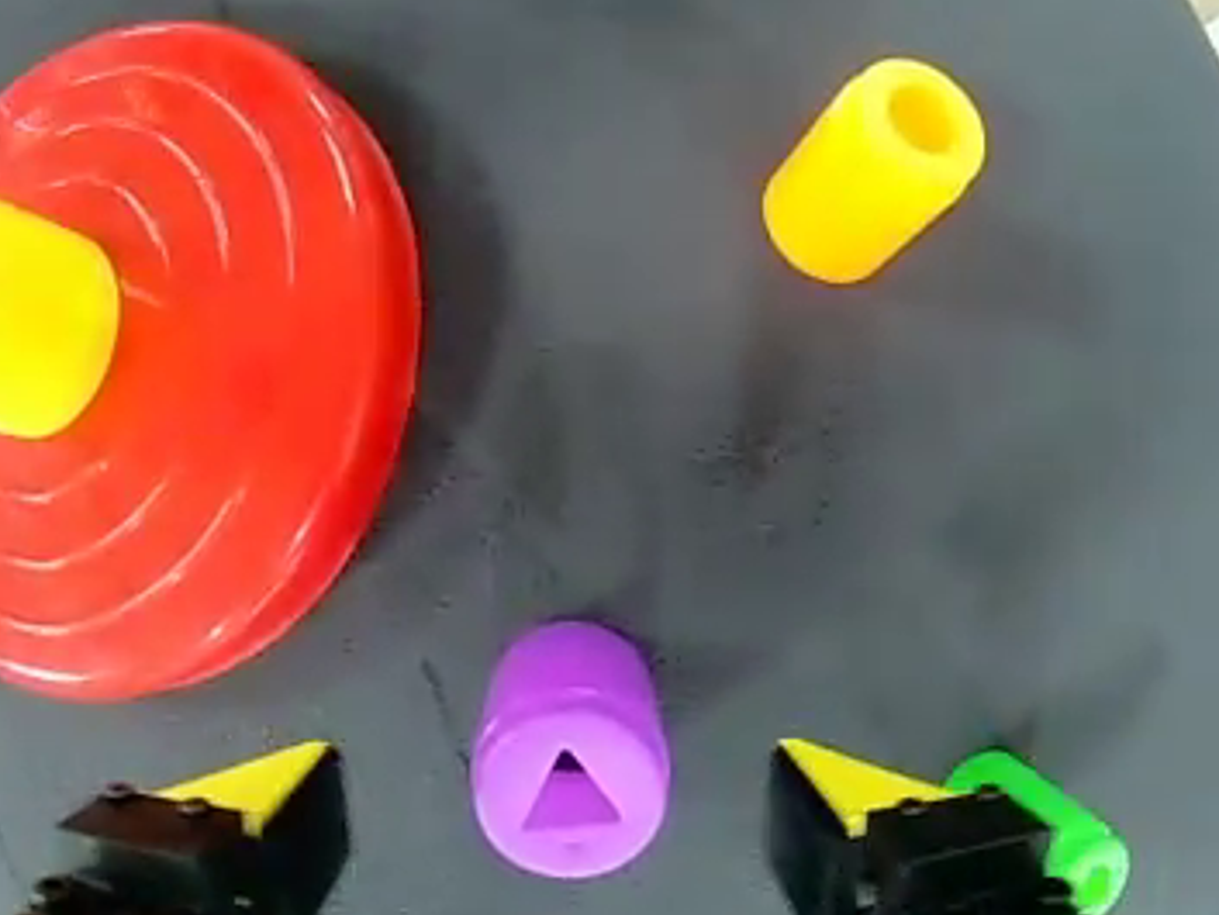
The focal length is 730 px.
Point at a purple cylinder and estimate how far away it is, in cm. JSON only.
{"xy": [571, 744], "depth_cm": 10.6}
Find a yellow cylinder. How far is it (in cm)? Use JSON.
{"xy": [892, 153], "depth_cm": 10.4}
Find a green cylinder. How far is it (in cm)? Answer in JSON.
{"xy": [1086, 854], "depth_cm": 10.6}
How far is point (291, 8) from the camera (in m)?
0.152
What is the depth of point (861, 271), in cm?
14.7
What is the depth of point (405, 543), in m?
0.156
